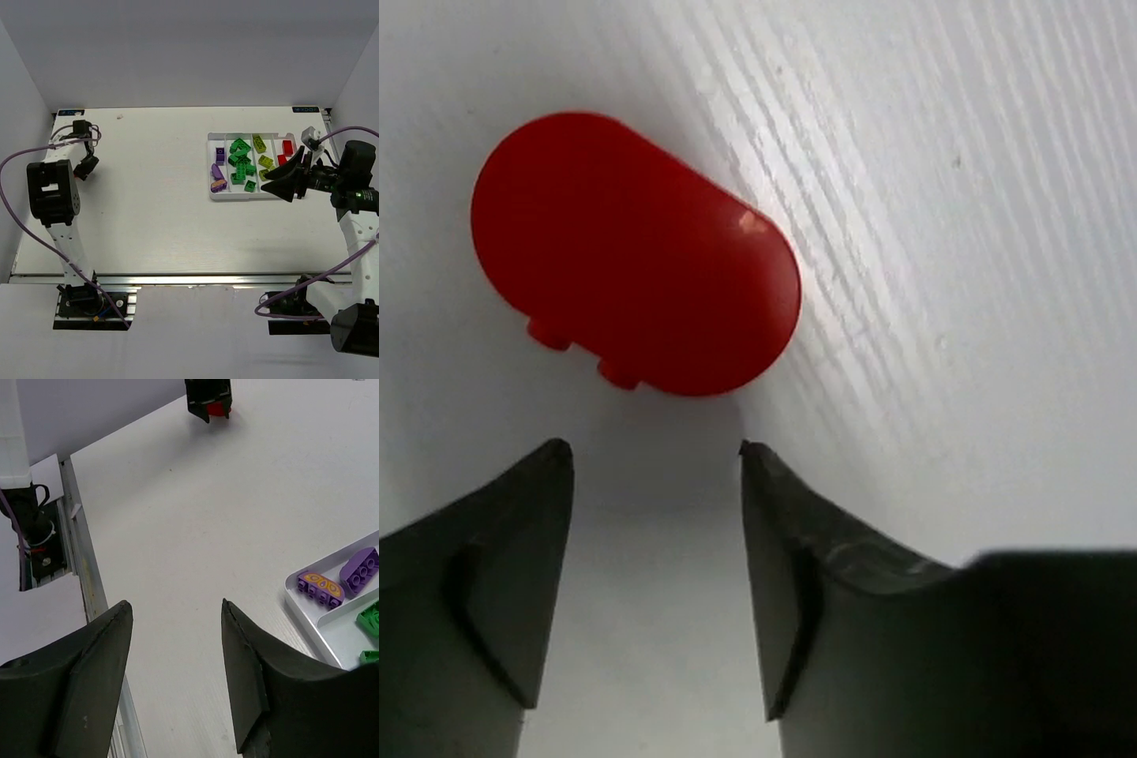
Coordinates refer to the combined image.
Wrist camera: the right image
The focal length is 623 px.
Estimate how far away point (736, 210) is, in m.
0.127
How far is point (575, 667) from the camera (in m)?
0.180
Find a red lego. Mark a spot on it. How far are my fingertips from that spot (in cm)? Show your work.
Where the fingertips would meet: pixel (654, 455), depth ≈ 14.9 cm
Red lego: pixel (633, 300), depth ≈ 13.1 cm
Ahead = object depth − fingertip depth = 13.1 − 14.9 = -1.8 cm
Right of the fingertips ≈ -0.4 cm
Down from the fingertips ≈ -3.4 cm
Total distance = √(ahead² + right² + down²) = √((-1.8)² + (-0.4)² + (-3.4)²) = 3.9 cm
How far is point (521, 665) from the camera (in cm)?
10.5
